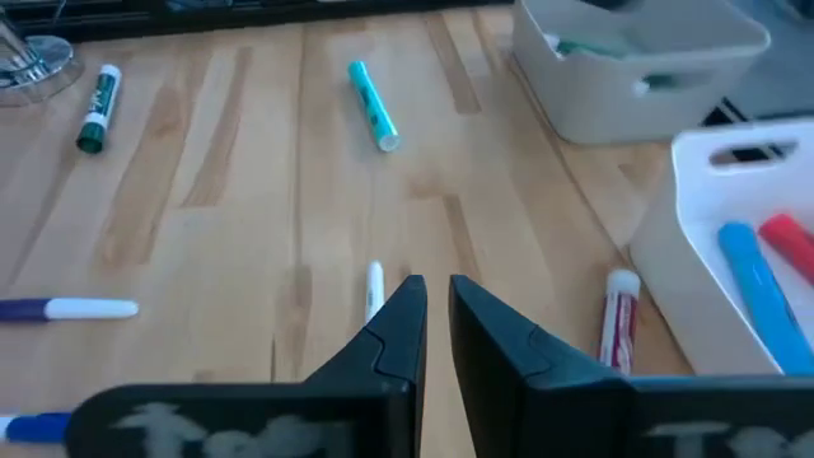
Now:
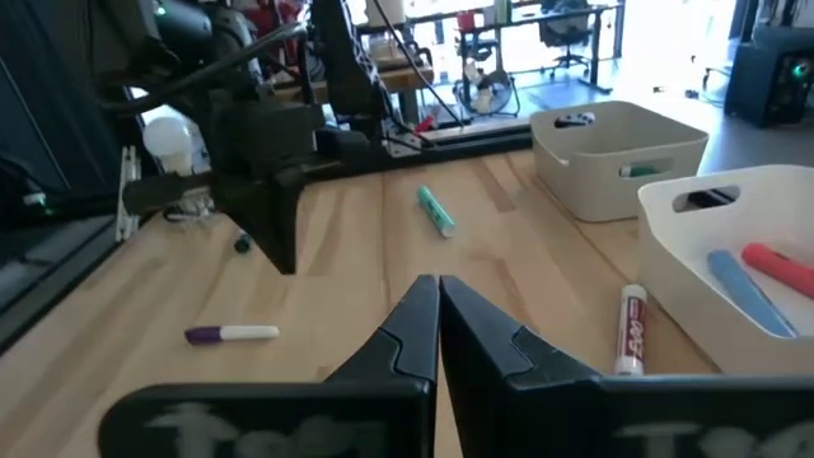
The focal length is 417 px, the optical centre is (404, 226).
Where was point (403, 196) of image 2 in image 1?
[329, 70]
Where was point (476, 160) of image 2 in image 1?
[433, 16]
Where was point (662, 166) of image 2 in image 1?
[695, 80]
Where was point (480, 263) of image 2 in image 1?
[427, 203]
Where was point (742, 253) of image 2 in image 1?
[762, 227]
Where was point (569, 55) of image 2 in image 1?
out of view
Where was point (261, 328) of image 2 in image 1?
[110, 304]
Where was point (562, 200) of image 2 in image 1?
[544, 104]
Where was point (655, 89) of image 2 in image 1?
out of view
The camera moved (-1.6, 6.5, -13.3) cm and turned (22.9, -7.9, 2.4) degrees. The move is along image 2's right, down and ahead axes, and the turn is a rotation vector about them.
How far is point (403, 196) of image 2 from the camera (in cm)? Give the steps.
In image 1: (329, 70)
Lens distortion: small
Corrected for the turn = (329, 70) rotated by (-22.9, 7.9, -2.4) degrees = (388, 246)
Shift in y = 246 − 196 = 50 px
Pixels from centre = 246 − 226 = 20 px
Depth = (focal length × move down − pixels from centre × move ahead) ÷ shift = (417 × 6.5 − 20 × (-13.3)) ÷ 50 = (2710.5 − (-266)) ÷ 50 = 2976.5 ÷ 50 = 59.5 cm
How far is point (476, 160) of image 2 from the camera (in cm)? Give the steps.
In image 1: (433, 16)
Lens distortion: small
Corrected for the turn = (433, 16) rotated by (-22.9, 7.9, -2.4) degrees = (481, 194)
Shift in y = 194 − 160 = 34 px
Pixels from centre = 194 − 226 = -32 px
Depth = (focal length × move down − pixels from centre × move ahead) ÷ shift = (417 × 6.5 − (-32) × (-13.3)) ÷ 34 = (2710.5 − 425.6) ÷ 34 = 2284.9 ÷ 34 = 67.2 cm
